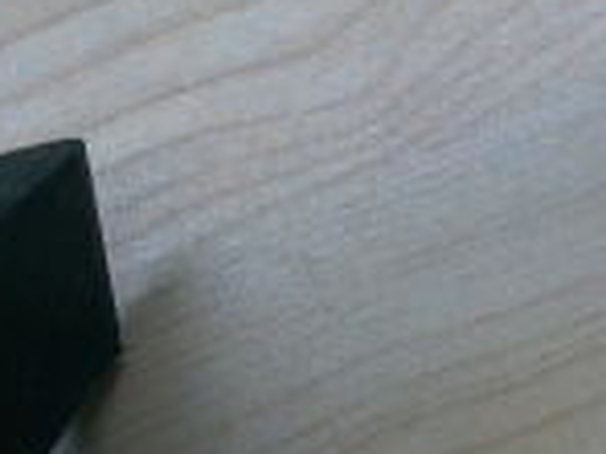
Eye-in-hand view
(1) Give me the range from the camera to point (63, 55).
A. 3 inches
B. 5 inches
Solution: B
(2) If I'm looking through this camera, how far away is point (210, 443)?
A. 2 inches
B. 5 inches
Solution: B
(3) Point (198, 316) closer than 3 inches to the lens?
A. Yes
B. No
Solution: B
